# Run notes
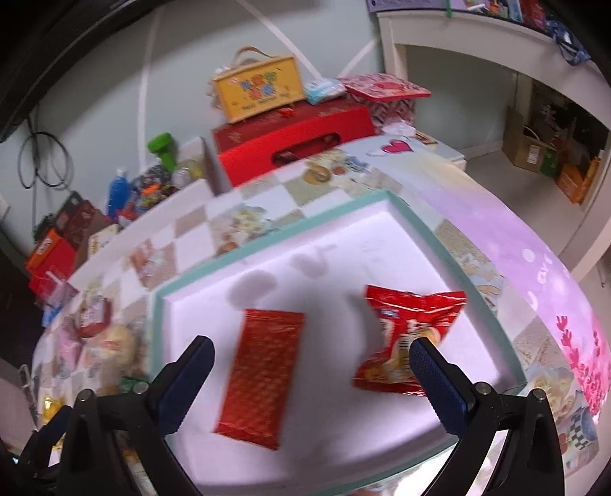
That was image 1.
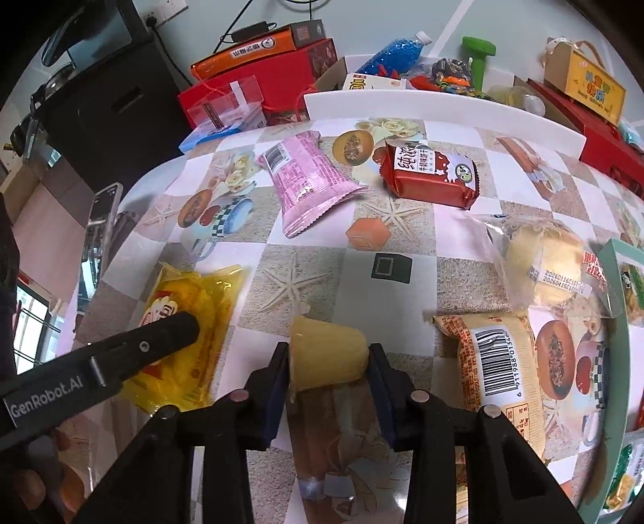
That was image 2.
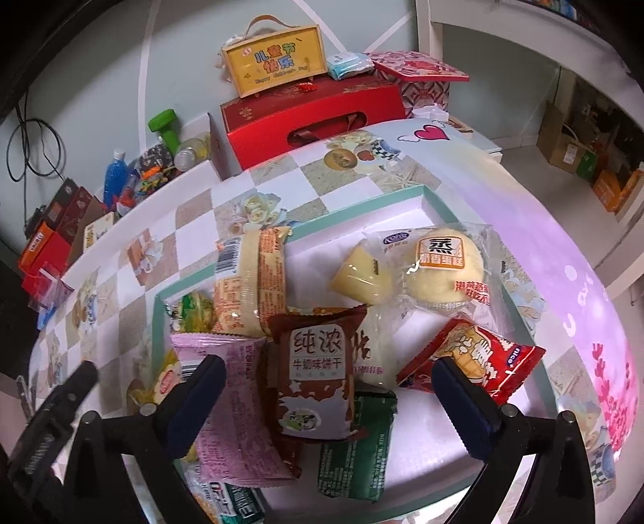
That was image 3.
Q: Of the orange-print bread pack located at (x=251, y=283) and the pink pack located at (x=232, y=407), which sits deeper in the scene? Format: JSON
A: {"answer": "orange-print bread pack"}
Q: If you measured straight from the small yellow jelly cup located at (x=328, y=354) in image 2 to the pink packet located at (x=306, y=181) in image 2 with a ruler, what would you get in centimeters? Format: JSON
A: {"answer_cm": 11.6}
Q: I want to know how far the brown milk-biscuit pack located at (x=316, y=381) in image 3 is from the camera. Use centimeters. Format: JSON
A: {"answer_cm": 12.6}
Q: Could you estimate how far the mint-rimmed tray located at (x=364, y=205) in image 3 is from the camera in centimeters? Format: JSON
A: {"answer_cm": 20.9}
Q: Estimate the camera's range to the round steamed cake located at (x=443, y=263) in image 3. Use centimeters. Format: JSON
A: {"answer_cm": 13.0}
